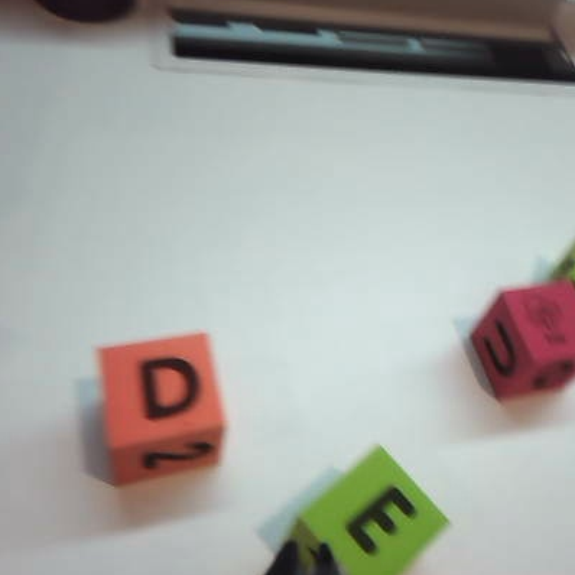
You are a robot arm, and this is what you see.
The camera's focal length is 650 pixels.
[request] Should a helper move the orange cube at pixel (162, 408) left or right, as seen here, to put it in line with the gripper?
[A] right
[B] left
[reply] A
[request] Keeping the lime cube at pixel (372, 519) where it is, which way must the orange cube at pixel (162, 408) be moved to reach it, right or left?
[A] left
[B] right
[reply] B
[request] Quick check: if the gripper pushes 30 centimetres straight ahead, do the fingertips go beyond the orange cube at pixel (162, 408)?
[A] No
[B] Yes
[reply] B
[request] To drag the orange cube at pixel (162, 408) across to the lime cube at pixel (372, 519), does it go up or down in the image?
[A] up
[B] down
[reply] B
